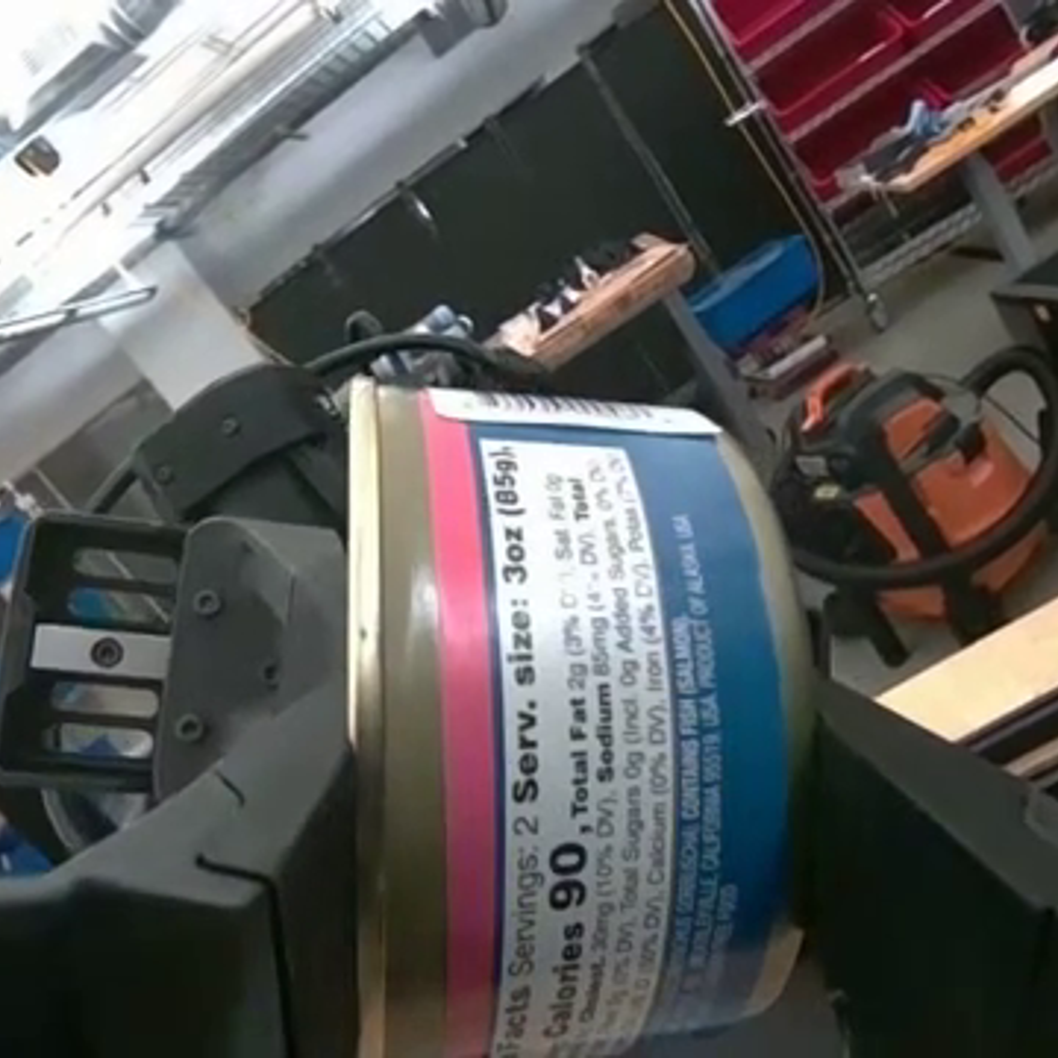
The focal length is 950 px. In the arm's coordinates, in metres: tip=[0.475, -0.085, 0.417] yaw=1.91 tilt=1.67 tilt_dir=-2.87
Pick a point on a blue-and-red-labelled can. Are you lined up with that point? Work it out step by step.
Blue-and-red-labelled can: at (580, 648)
Spot straight below the gripper: (600, 696)
Gap right in the picture ≈ 0.005 m (measured parallel to the ground, though from here the point appears left of the landing spot)
Gap up in the picture ≈ -0.022 m (measured parallel to the ground, though from here the point appears above the landing spot)
Picture right, in the arm's axes = (cos(yaw), sin(yaw)) = (cos(1.91), sin(1.91)) = (-0.333, 0.943)
Picture up, in the arm's axes = (-sin(yaw), cos(yaw)) = (-0.943, -0.333)
Move = gap right · picture right + gap up · picture up = 0.005 · (-0.333, 0.943) + (-0.022) · (-0.943, -0.333) = (0.019, 0.012) m
Goal = tip + move = (0.475, -0.085) + (0.019, 0.012) = (0.494, -0.073) m
Length of the move = √(0.019² + 0.012²) = 0.022 m
Lined up (within 0.02 m)? 0.022 ≥ 0.02, so no
